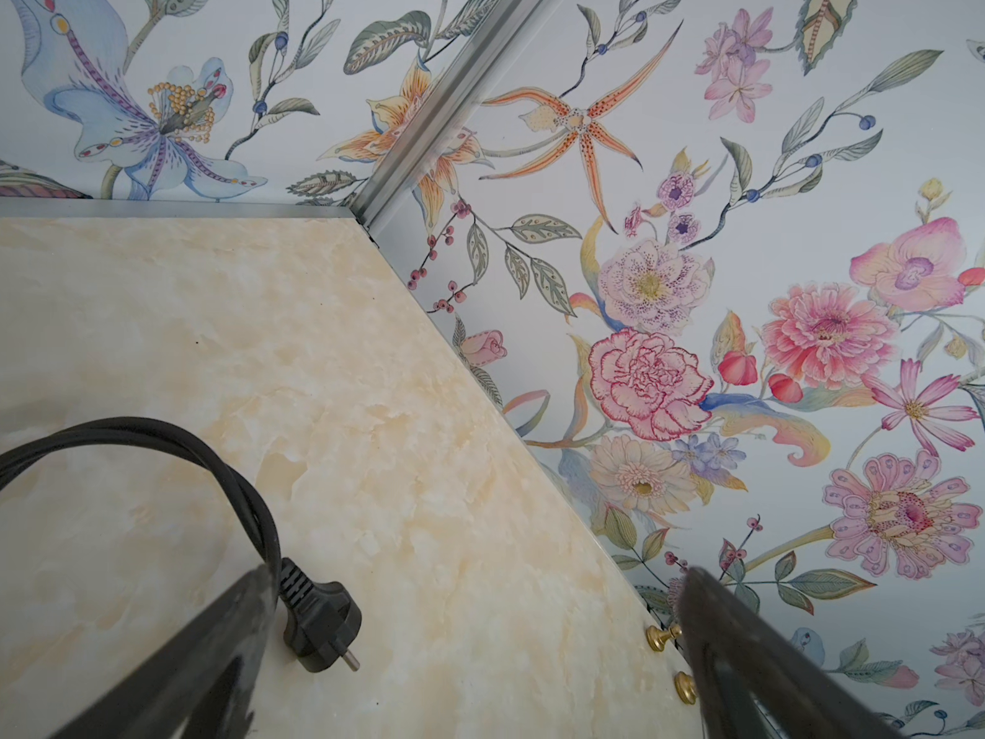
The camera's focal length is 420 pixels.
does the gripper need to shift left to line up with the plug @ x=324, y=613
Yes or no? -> yes
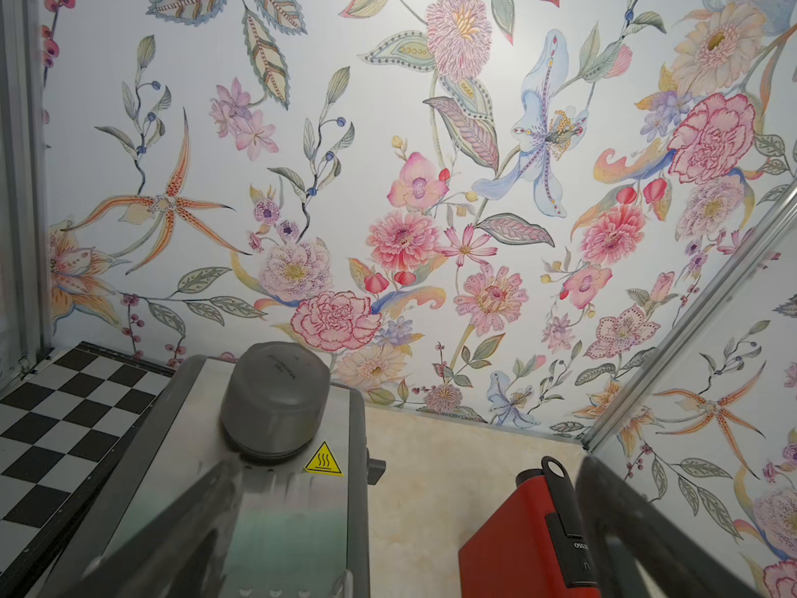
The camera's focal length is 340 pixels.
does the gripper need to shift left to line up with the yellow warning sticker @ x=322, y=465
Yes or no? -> yes
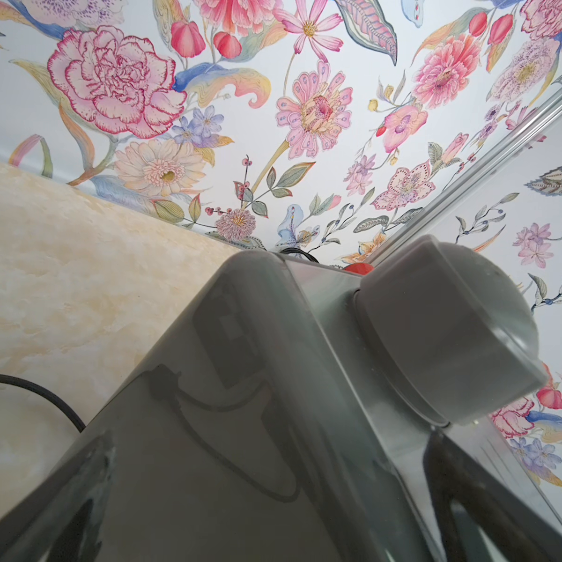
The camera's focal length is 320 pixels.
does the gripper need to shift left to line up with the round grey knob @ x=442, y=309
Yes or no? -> no
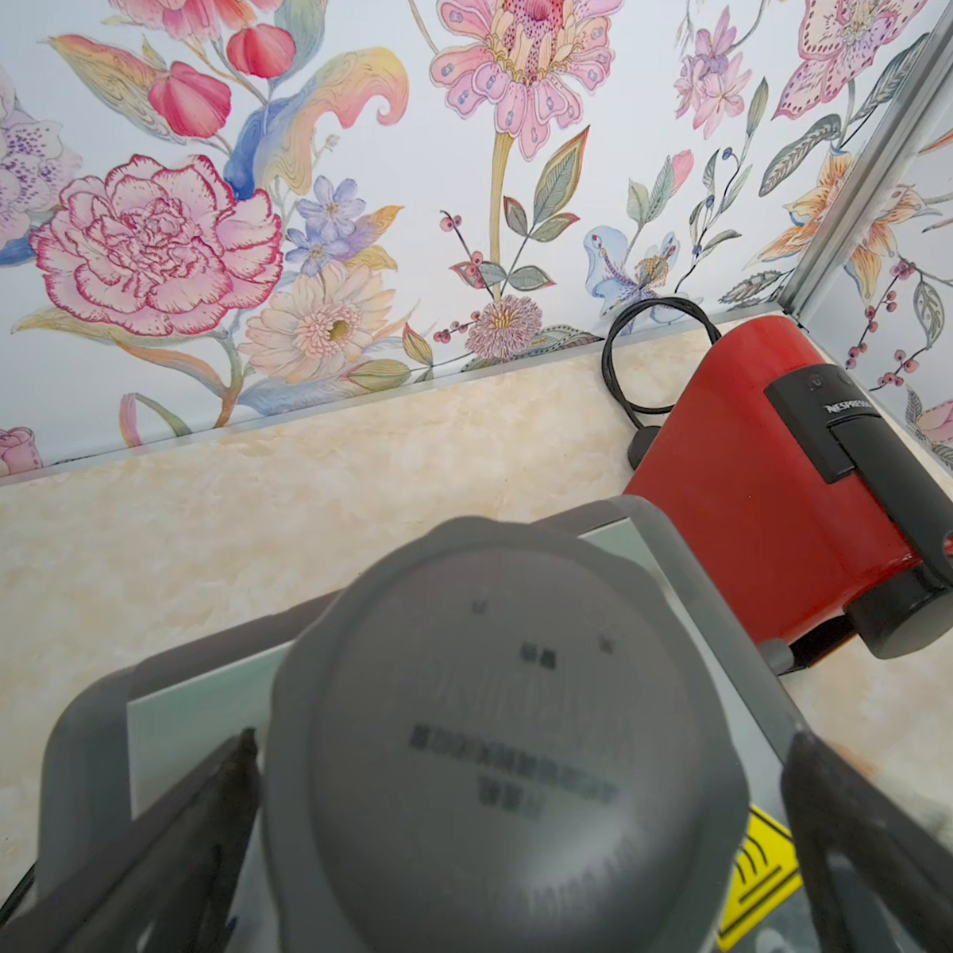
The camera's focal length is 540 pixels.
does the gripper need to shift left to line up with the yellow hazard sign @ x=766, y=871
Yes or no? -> no
